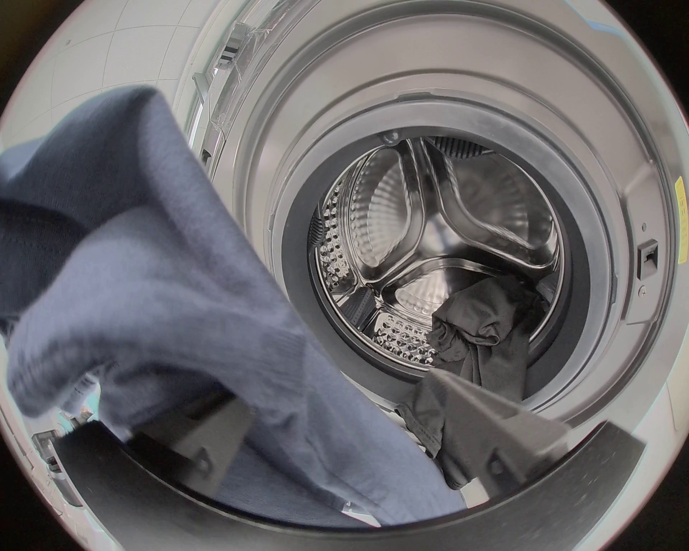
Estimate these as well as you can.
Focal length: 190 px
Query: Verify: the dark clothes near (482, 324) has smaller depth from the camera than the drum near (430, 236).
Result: Yes
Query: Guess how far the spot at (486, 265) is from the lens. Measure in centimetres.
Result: 32.1 cm
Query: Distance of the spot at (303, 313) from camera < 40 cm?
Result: Yes
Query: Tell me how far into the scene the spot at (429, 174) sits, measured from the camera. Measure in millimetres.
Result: 319 mm
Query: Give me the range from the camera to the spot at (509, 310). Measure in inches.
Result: 7.6 in
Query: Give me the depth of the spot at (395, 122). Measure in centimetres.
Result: 8.4 cm
